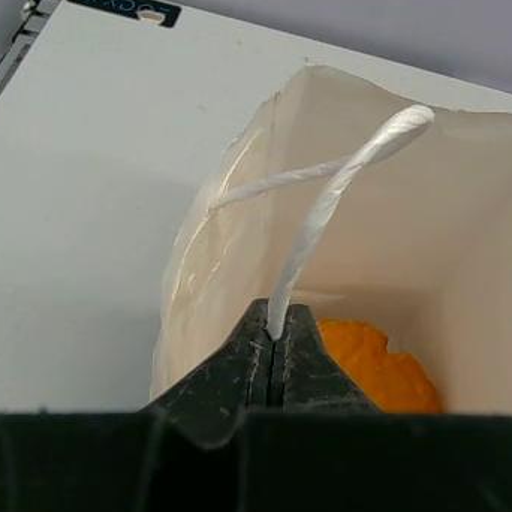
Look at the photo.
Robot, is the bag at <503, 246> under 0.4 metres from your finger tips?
yes
